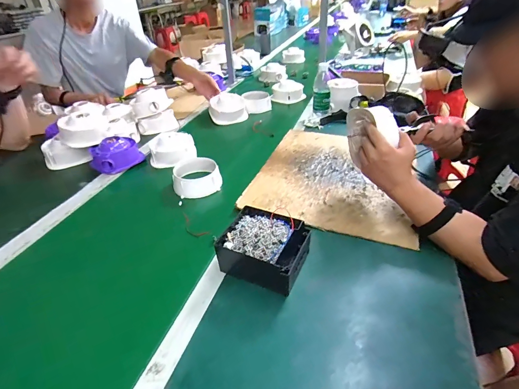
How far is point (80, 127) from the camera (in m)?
0.86
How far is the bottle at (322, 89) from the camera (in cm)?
110.2
